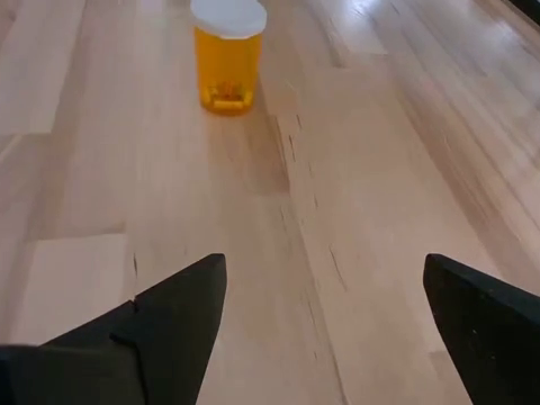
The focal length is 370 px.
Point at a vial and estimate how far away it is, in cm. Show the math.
Position in the image: (228, 56)
Opposite edges: (195, 57), (259, 57)
Span in pixels = 259 - 195 = 64 px
Physical span: about 4.0 cm
Distance = focal length * physical span / span in pixels = 370 * 4.0 / 64 = 23.1 cm
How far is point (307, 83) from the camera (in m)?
0.297
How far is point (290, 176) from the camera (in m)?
0.231
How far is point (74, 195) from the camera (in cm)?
19.5
